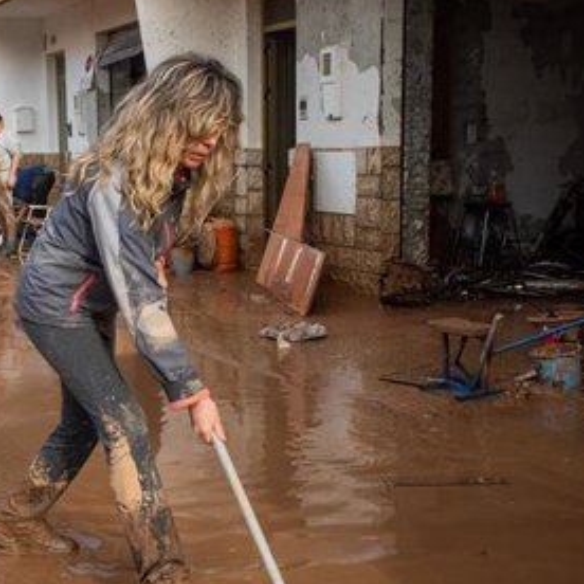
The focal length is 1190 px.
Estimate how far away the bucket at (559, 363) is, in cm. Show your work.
Edge pixels: (532, 366), (581, 366)
Actual size ≈ 27.2 cm
Size in pixels = 581 − 532 = 49 px
Distance from the camera = focal length × actual size / size in pixels = 1190 × 27.2 / 49 = 660.6 cm
